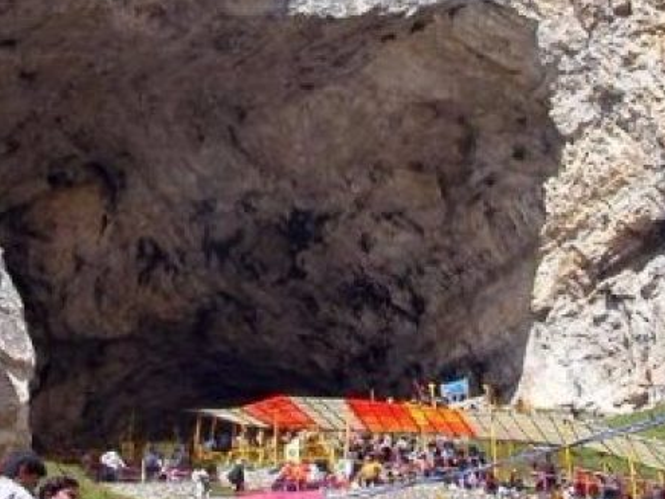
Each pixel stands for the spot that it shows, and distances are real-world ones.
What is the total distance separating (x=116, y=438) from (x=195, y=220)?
825 centimetres

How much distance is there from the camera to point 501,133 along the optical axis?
4099cm

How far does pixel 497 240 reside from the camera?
136 ft

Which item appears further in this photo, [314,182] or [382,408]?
[314,182]

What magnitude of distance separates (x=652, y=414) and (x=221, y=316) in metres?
14.5

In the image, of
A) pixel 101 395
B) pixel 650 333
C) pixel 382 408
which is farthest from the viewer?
pixel 101 395

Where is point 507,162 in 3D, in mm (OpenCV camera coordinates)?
(5043, -2524, 40997)

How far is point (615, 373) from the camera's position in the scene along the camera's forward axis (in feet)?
125

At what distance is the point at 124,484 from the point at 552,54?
18165mm

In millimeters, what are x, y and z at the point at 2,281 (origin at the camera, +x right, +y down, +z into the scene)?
(-5392, 527, 22686)

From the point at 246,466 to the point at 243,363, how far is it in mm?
14965

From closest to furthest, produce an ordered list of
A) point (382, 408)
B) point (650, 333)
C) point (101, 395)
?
point (382, 408) < point (650, 333) < point (101, 395)

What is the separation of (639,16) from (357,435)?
48.3 feet

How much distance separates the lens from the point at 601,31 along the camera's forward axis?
130 ft

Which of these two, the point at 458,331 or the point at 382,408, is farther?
the point at 458,331

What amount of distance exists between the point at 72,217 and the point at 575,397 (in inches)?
614

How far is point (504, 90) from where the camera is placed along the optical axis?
40.1 m

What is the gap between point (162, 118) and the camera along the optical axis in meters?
40.1

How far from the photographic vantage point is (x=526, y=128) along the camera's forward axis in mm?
40657

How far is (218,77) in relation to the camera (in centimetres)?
3921

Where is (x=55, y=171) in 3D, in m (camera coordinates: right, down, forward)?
(-8.22, -2.31, 41.26)

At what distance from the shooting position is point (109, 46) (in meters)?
36.8
